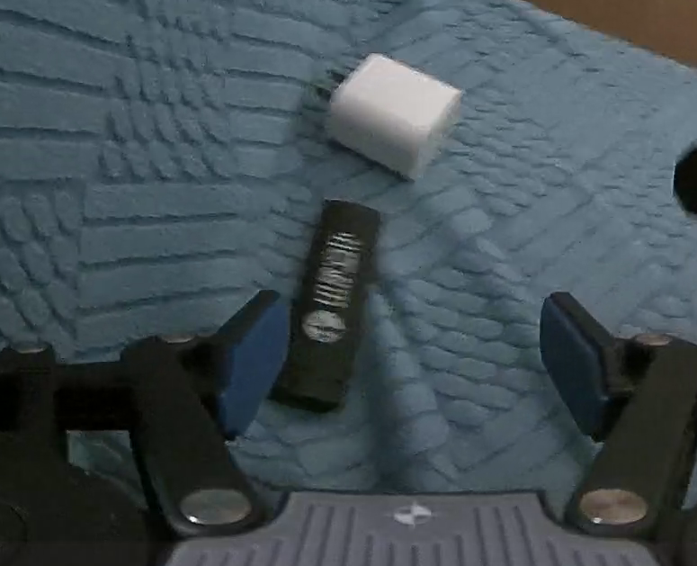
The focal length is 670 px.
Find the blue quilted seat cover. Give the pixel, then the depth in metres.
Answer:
(598,161), 0.305 metres

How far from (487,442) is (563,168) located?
141mm

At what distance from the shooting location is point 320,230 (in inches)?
10.10

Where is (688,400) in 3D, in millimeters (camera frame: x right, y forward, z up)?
(44, 81, -17)

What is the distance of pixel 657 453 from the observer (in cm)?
7.2

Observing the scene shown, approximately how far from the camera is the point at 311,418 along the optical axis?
0.224 meters

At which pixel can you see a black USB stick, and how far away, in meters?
(330, 305), 0.239 meters

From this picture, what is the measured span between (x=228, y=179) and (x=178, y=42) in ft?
0.203

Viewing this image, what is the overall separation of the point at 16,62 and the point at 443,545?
0.127 meters

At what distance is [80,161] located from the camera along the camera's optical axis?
6.38 inches

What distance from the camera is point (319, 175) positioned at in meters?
0.277

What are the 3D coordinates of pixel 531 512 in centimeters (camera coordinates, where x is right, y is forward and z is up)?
(1.8, 6.4, -2.4)

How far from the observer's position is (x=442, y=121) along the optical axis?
0.902 feet

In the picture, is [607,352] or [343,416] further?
[343,416]

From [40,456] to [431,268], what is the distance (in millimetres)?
206

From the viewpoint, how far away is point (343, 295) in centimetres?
24.3

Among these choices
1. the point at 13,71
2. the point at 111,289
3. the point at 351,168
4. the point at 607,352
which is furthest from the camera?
the point at 351,168

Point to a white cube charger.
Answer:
[396, 128]

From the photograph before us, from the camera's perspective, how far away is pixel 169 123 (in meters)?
0.197

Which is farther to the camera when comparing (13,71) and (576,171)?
(576,171)
